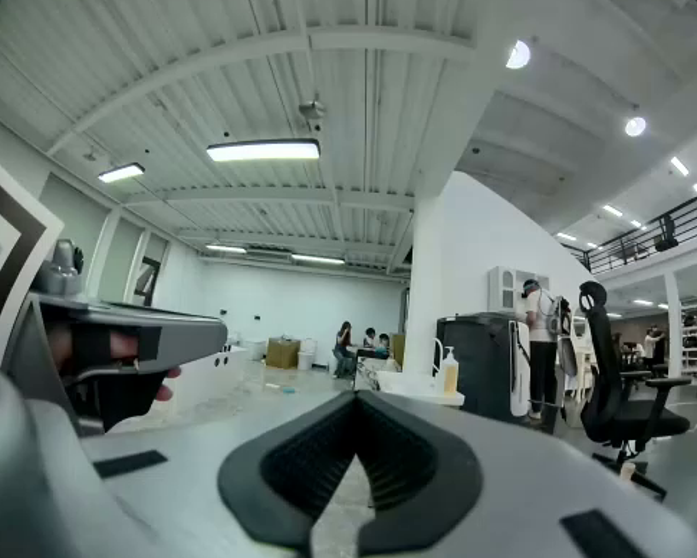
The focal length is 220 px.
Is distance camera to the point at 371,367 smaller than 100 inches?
Yes
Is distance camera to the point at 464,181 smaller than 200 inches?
Yes
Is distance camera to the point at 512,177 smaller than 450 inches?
Yes
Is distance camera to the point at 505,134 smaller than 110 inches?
No
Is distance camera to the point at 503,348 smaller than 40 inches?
No
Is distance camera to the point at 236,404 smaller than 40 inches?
No
